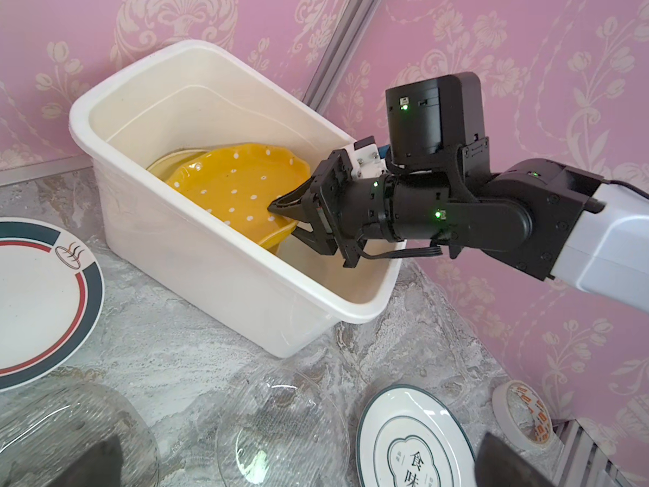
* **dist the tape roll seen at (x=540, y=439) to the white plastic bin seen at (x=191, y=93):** 67.3 cm
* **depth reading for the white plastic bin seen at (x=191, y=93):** 47.2 cm
